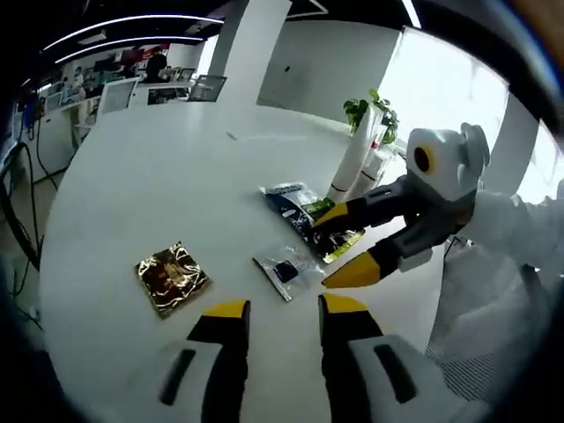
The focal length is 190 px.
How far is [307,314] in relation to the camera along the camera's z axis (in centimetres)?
16.2

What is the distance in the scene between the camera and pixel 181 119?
500 mm

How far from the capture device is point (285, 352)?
0.417ft

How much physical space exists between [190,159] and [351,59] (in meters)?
3.036

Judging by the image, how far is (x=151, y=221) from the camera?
7.31 inches

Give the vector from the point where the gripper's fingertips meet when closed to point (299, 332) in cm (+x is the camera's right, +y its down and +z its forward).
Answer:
(1.5, 6.1, 2.1)

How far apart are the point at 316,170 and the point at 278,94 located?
3338mm

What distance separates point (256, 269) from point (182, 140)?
365mm

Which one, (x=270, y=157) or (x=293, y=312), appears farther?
(x=270, y=157)

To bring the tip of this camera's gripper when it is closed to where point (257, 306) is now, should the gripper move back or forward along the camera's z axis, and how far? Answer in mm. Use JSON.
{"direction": "forward", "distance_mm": 32}

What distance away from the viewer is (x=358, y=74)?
204.9 cm

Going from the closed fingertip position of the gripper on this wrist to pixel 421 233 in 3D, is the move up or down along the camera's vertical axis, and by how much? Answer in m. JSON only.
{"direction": "up", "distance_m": 0.032}

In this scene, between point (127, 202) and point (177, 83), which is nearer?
point (127, 202)

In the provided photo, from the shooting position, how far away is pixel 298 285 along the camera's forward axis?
0.610ft

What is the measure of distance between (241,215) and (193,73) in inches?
161.95

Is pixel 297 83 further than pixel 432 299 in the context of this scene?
Yes

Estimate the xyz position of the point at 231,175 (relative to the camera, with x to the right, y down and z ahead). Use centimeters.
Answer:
(-9.3, -6.2, 30.8)

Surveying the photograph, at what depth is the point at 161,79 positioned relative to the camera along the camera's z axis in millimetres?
1946

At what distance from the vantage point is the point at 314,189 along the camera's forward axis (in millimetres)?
353

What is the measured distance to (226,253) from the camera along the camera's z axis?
0.191 m

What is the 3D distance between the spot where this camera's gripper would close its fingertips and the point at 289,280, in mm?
67

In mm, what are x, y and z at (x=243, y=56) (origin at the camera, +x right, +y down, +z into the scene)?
(-621, -2300, 2002)

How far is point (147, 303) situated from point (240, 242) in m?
0.125

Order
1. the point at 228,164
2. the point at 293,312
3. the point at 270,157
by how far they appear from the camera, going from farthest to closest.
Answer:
the point at 270,157 → the point at 228,164 → the point at 293,312

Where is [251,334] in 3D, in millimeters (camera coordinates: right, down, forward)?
(-29, 106, 133)

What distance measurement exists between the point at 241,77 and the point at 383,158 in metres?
2.925

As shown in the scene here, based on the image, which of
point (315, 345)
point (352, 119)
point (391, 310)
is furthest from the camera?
point (352, 119)
